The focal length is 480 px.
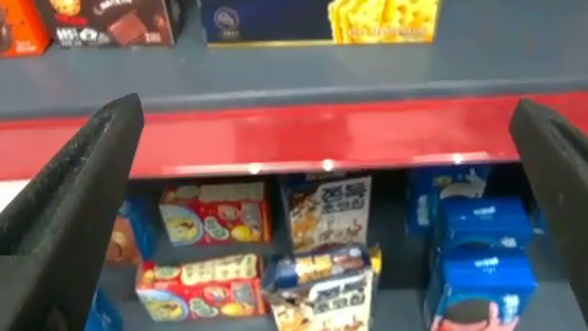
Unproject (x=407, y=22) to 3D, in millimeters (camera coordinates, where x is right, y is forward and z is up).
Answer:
(76, 314, 96)

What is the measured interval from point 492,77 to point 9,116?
30.5 centimetres

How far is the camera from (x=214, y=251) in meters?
0.70

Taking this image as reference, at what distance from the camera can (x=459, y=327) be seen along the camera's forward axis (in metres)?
0.56

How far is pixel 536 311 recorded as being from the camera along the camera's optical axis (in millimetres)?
610

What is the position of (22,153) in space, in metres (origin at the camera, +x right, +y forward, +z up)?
(-0.171, 0.295, 0.008)

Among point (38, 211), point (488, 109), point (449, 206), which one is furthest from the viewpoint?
point (449, 206)

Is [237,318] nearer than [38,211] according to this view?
No

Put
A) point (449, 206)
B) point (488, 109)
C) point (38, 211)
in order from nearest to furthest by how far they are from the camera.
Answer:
point (38, 211) → point (488, 109) → point (449, 206)

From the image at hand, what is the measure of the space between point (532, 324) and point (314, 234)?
292mm

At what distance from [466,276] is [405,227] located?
0.635 feet

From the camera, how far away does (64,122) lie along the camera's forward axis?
291mm

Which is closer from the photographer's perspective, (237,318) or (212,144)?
(212,144)

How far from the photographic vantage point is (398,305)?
0.63 meters

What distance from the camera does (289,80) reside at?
11.77 inches

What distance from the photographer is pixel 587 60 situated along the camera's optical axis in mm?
305

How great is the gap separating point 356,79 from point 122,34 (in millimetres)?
168

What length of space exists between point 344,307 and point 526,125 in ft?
1.44

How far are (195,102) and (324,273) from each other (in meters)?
0.27

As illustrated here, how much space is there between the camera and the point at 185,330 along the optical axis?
0.61m

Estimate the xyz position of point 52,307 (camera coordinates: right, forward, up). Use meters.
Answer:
(-0.040, 0.079, -0.023)

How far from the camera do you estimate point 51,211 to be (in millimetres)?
87

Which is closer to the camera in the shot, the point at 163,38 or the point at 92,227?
the point at 92,227
